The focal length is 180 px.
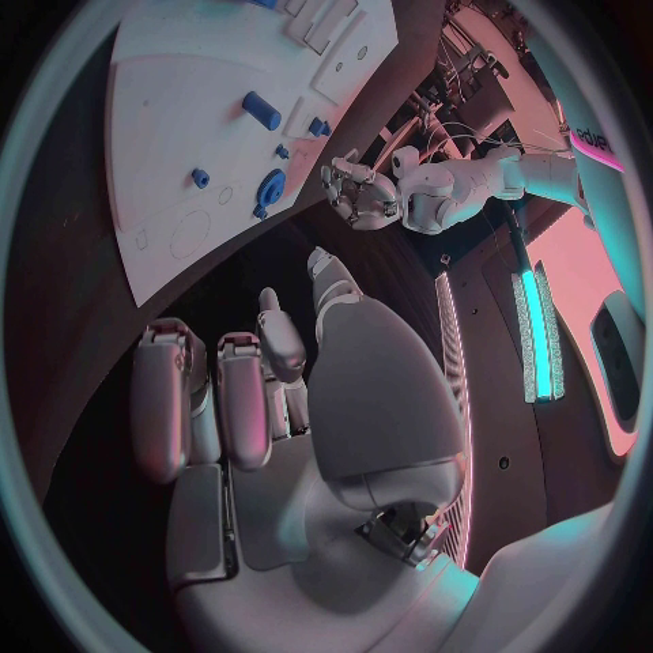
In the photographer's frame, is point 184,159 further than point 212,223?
No

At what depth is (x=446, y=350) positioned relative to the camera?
7.458ft

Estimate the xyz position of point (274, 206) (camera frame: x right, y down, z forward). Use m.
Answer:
(-0.103, -0.206, 0.357)

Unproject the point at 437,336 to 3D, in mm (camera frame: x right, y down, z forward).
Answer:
(1634, 133, 2275)

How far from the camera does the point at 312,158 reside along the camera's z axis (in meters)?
0.331

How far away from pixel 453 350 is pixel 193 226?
291.5 cm

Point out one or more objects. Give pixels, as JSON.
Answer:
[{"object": "board", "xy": [189, 82]}]

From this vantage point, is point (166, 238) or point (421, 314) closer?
point (166, 238)

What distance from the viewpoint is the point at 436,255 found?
295.4cm

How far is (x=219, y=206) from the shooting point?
205mm

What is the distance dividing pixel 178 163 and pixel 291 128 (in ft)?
0.530

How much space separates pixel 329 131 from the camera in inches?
9.84

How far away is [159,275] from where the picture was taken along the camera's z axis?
17.6 centimetres

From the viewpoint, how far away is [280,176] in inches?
10.50

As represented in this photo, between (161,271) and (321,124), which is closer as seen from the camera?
(161,271)

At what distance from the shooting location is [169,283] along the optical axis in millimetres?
217

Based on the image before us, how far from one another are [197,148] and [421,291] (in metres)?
2.631

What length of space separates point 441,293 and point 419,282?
2.968 feet
